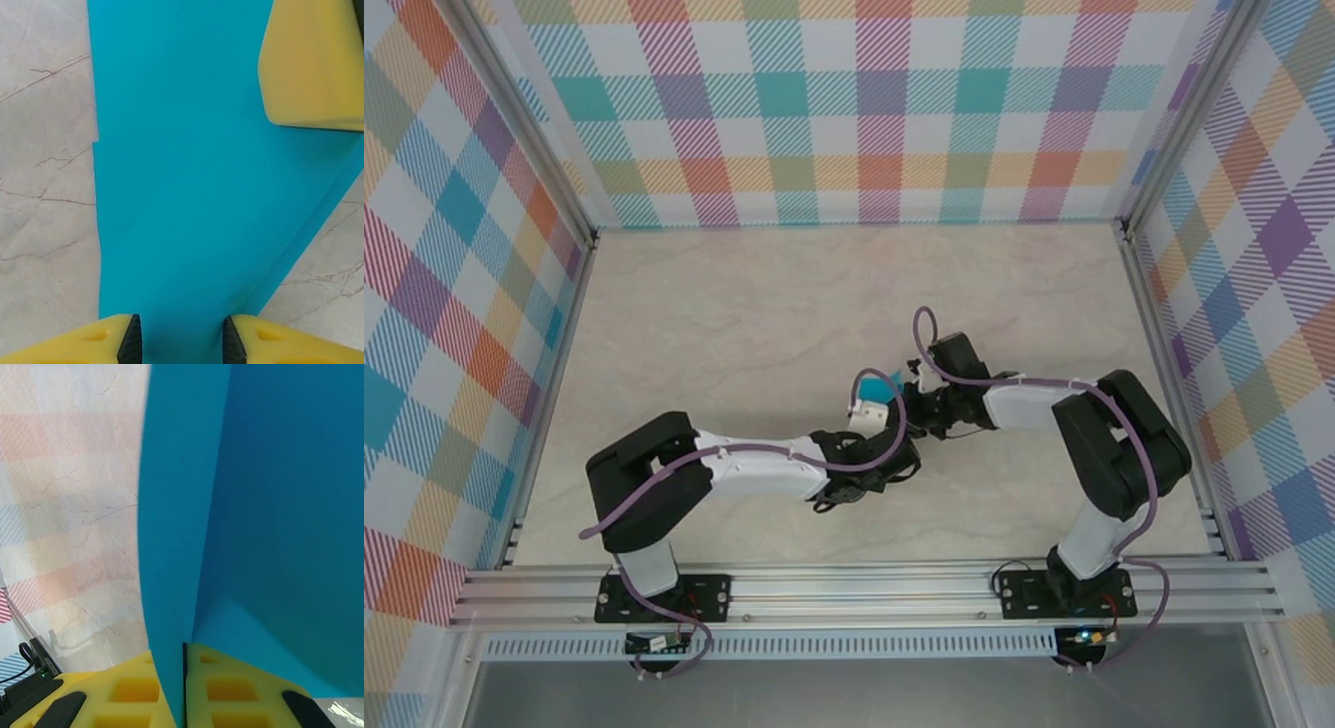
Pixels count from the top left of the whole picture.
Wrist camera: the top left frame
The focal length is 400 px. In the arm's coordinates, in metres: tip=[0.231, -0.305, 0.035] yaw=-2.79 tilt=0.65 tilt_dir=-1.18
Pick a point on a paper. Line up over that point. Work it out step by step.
Paper: at (193, 174)
Going straight down, the gripper lands at: (182, 323)
Offset right in the image ≈ 0.004 m
Offset up in the image ≈ 0.042 m
Image right, in the arm's axes = (cos(yaw), sin(yaw)) = (cos(-2.79), sin(-2.79)) = (-0.939, -0.344)
Image up, in the arm's axes = (-sin(yaw), cos(yaw)) = (0.344, -0.939)
Move = offset right × image right + offset up × image up = 0.004 × (-0.939, -0.344) + 0.042 × (0.344, -0.939) = (0.011, -0.041) m
Target = tip + move = (0.231, -0.305) + (0.011, -0.041) = (0.242, -0.346) m
Distance to move = √(0.011² + (-0.041)²) = 0.042 m
Already lined up (within 0.02 m)? 0.042 ≥ 0.02, so no
